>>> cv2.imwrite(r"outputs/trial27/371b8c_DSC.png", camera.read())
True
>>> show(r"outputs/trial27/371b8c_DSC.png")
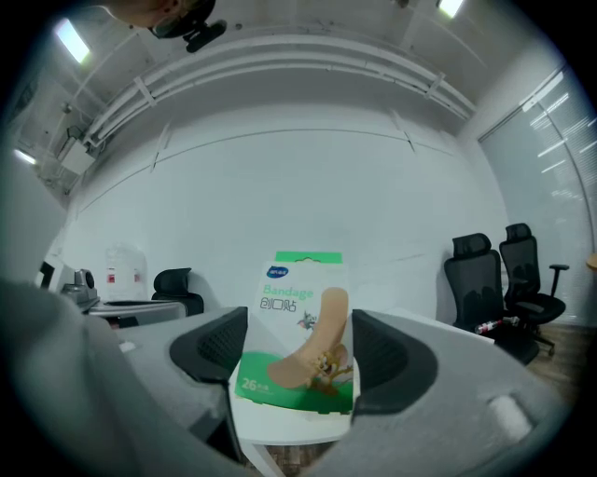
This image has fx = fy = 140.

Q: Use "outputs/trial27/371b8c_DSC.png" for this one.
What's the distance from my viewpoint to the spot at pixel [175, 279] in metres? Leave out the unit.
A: 0.63
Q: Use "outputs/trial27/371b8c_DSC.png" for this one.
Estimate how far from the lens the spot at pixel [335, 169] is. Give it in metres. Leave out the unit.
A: 0.93
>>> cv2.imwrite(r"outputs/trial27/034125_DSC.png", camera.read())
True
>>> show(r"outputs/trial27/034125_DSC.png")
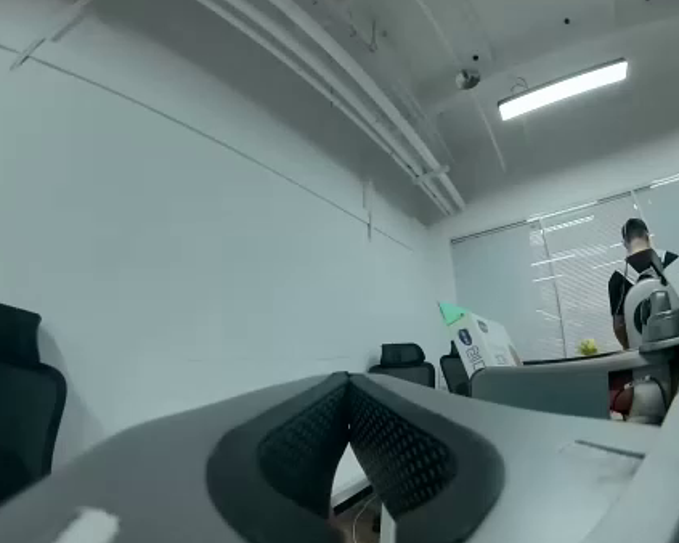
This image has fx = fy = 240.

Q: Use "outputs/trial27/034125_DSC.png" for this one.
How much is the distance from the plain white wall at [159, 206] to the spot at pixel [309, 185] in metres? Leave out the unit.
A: 0.99
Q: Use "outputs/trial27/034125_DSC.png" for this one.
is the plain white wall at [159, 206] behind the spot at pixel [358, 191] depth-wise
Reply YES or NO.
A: NO
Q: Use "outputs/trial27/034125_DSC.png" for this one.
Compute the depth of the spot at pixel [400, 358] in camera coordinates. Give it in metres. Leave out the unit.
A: 1.76
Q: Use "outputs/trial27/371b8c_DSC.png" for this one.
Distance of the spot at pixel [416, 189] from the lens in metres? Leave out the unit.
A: 0.95
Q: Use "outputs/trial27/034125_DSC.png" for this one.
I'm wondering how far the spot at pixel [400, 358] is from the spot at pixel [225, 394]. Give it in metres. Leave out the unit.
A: 1.25
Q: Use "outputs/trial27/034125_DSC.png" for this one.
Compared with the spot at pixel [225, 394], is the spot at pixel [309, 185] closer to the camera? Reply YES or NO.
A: NO
